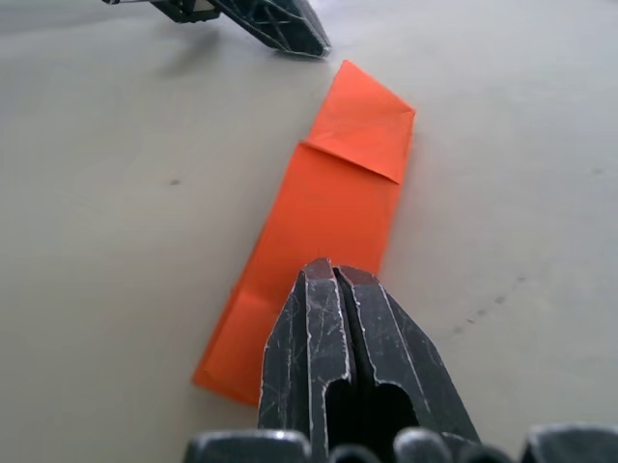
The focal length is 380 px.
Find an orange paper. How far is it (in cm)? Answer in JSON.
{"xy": [335, 203], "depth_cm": 11.8}
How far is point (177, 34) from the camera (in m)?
0.207
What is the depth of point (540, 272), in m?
0.112
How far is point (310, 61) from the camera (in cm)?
19.0
